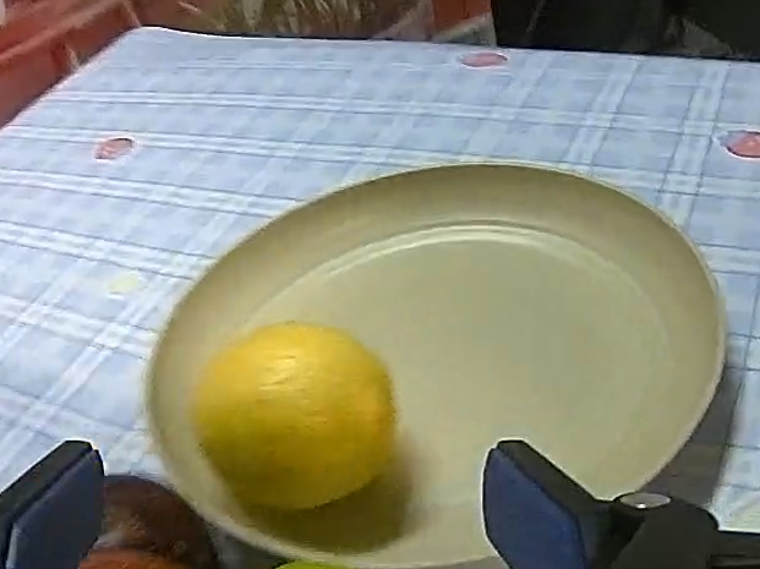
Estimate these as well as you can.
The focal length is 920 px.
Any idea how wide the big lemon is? 2.3 inches
